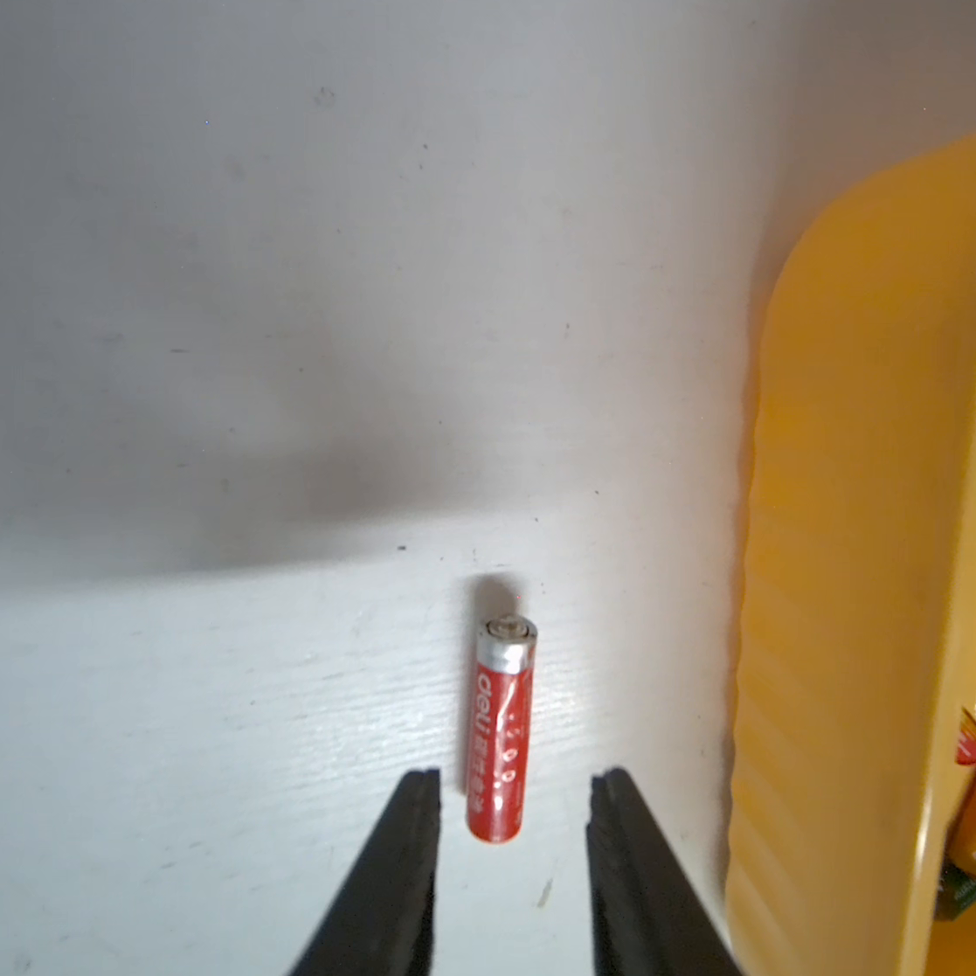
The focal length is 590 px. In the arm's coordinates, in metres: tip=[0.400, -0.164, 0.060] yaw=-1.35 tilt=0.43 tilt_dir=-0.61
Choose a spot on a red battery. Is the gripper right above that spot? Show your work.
Red battery: pixel (501, 734)
Where the gripper would land: (466, 675)
Offset right in the picture ≈ 0.007 m
Offset up in the picture ≈ -0.012 m
Picture right, in the arm's axes = (cos(yaw), sin(yaw)) = (cos(-1.35), sin(-1.35)) = (0.219, -0.976)
Picture up, in the arm's axes = (-sin(yaw), cos(yaw)) = (0.976, 0.219)
Move = offset right × picture right + offset up × picture up = 0.007 × (0.219, -0.976) + (-0.012) × (0.976, 0.219) = (-0.010, -0.009) m
New position = tip + move = (0.400, -0.164) + (-0.010, -0.009) = (0.390, -0.173) m
Length of the move = √((-0.010)² + (-0.009)²) = 0.013 m
Lined up (within 0.02 m)? 0.013 < 0.02, so yes
